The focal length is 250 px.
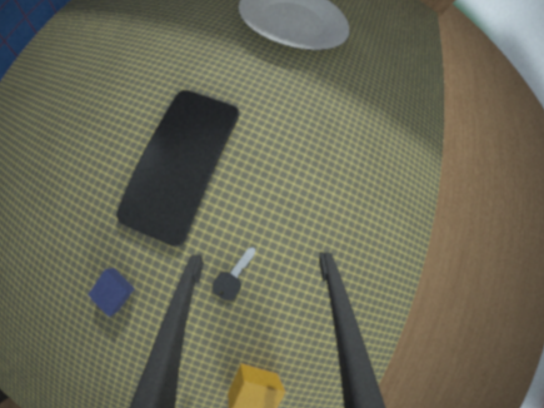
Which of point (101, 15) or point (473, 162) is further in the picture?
point (473, 162)

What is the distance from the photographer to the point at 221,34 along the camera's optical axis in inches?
10.10

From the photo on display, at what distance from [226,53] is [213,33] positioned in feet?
0.14

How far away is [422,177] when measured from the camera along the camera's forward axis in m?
0.27

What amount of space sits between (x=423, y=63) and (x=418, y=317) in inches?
54.96

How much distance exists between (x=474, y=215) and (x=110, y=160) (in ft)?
6.75

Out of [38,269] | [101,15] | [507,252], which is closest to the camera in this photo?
[38,269]

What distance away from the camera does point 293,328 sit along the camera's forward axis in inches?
8.37

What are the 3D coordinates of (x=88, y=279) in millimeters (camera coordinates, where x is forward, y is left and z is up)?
(184, 177, -71)

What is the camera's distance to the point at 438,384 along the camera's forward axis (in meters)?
1.13

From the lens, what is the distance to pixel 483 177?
1.51m

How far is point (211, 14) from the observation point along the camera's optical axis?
26.1cm

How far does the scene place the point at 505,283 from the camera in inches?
55.23

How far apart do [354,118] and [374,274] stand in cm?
17.7

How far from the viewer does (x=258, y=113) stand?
0.801ft

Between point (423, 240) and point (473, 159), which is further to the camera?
point (473, 159)

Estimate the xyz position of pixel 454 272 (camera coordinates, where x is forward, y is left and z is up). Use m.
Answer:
(1.288, -1.212, -0.447)
